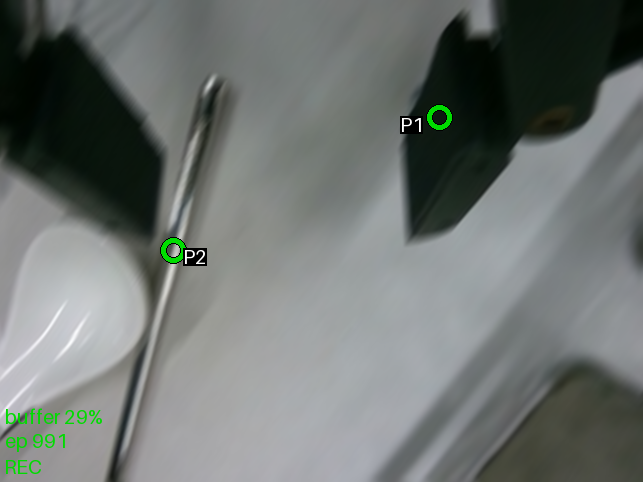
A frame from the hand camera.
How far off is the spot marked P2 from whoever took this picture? 0.141 m
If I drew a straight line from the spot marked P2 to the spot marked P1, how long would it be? 0.098 m
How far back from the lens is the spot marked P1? 0.075 m
